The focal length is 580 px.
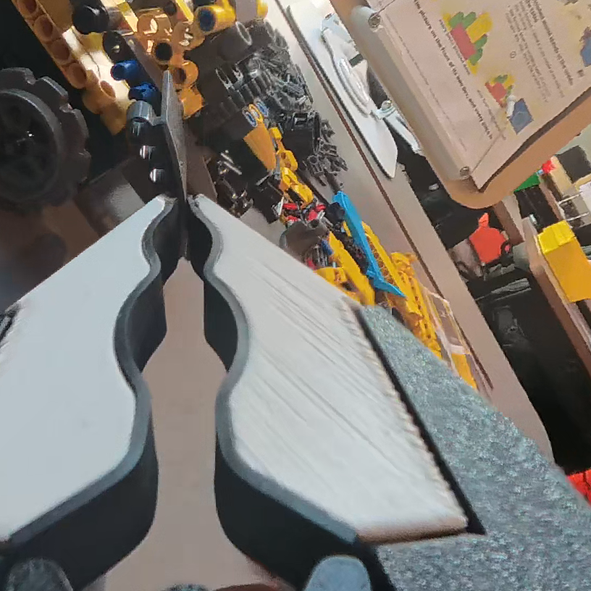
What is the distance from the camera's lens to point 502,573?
67 mm

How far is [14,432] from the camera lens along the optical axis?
71mm

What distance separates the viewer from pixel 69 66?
0.527 ft

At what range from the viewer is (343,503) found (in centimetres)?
7.1

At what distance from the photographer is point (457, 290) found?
747mm

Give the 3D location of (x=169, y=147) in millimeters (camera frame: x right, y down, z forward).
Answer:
(-31, -36, 132)

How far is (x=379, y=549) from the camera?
6.8 centimetres

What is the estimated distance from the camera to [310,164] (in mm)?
425

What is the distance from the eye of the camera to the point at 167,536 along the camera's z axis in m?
0.173

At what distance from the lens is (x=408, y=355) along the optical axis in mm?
94
